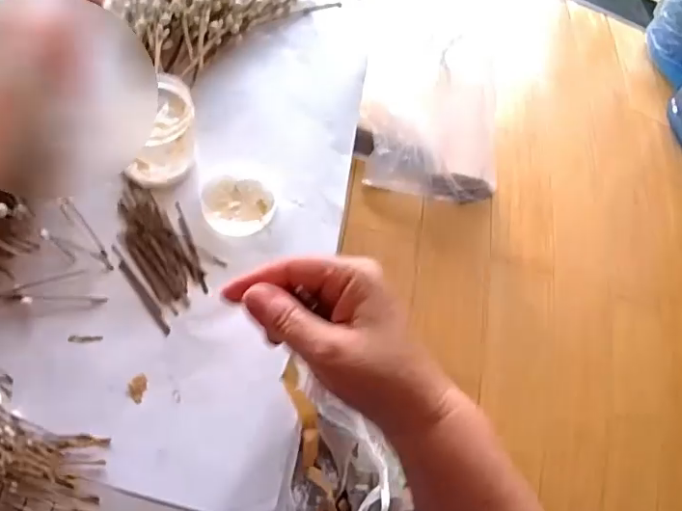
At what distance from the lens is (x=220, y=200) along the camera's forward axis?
1.597 ft

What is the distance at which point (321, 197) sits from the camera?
51.2 centimetres

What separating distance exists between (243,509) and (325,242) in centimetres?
22.5

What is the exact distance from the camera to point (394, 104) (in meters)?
1.02

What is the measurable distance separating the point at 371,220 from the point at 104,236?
1.968 feet

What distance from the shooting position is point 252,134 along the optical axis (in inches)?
20.71

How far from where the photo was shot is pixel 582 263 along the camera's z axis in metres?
1.04

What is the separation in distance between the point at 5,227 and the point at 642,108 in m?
1.41

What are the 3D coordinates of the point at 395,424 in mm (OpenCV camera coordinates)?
(30, 85, 294)

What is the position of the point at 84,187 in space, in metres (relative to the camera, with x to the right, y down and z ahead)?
(-0.207, -0.059, 0.451)

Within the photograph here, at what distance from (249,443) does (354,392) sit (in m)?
0.15

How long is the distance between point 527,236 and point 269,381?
74.0 cm

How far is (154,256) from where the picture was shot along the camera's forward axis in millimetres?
453

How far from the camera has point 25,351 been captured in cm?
39.7

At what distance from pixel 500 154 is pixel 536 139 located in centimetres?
12.9

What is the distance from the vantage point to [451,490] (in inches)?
11.24

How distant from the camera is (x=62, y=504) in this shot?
0.35 metres

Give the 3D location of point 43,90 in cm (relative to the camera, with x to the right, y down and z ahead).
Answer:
(-24.7, -14.8, 44.7)
